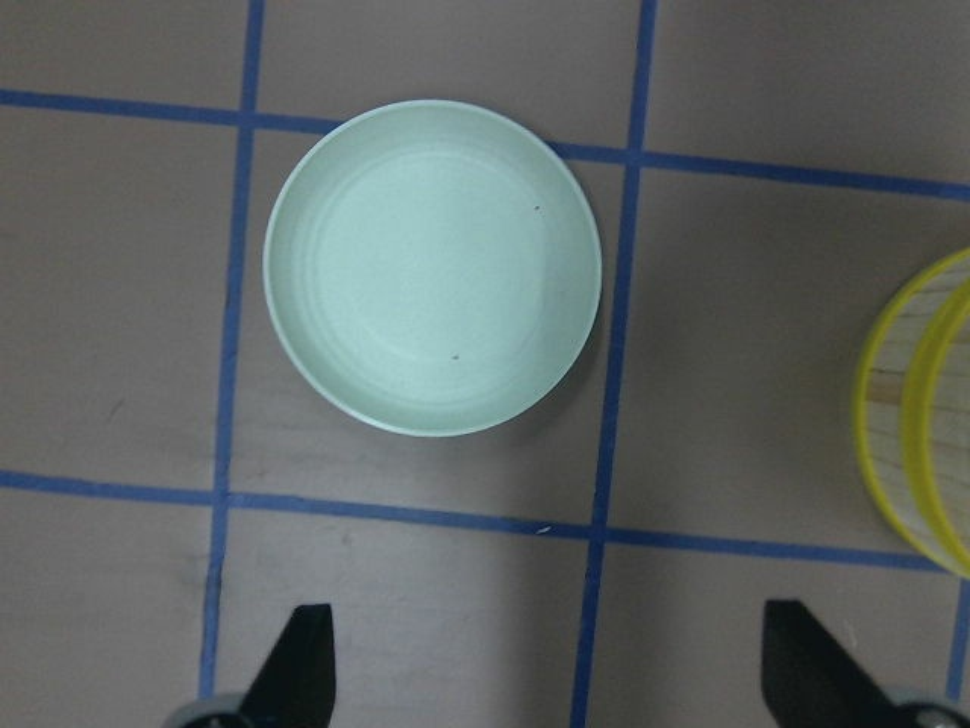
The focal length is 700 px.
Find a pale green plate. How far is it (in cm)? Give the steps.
Pixel: (432, 266)
Endpoints: (264, 267), (600, 267)
Size in the image = 600 − 264 = 336 px
Real size ≈ 20.2 cm
Distance = focal length × real size / size in the image = 700 × 20.2 / 336 = 42.1 cm
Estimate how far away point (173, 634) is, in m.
0.454
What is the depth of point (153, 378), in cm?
44.6
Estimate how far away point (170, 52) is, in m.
0.436
